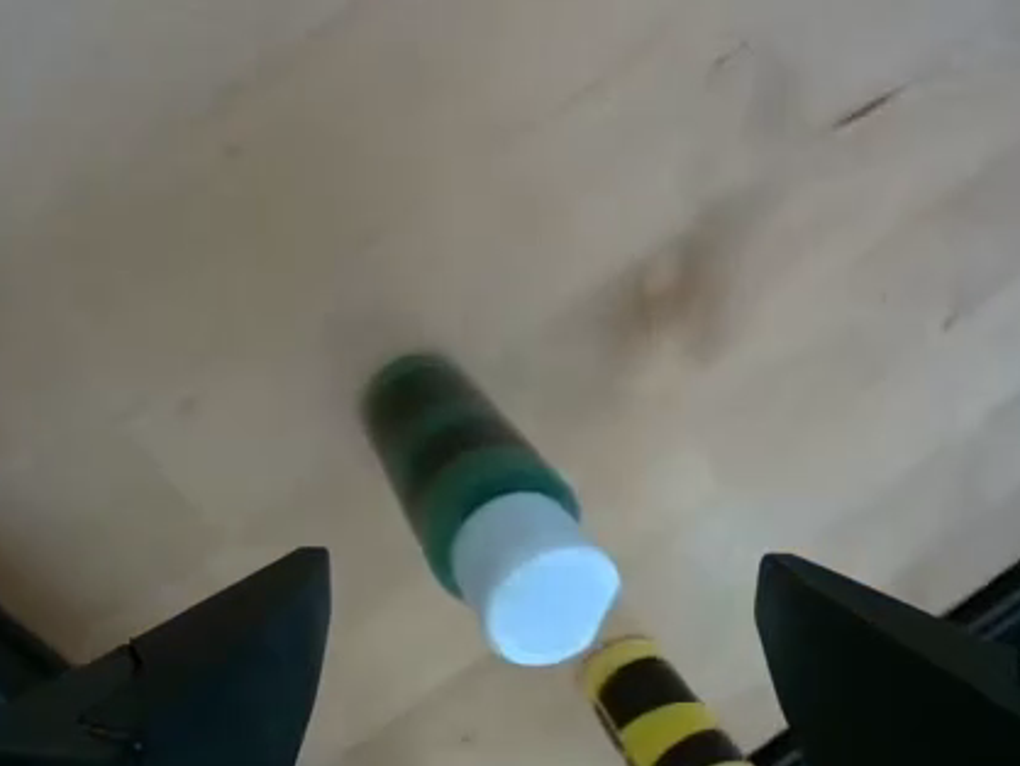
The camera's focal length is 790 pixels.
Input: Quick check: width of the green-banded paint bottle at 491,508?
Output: 3.0 centimeters
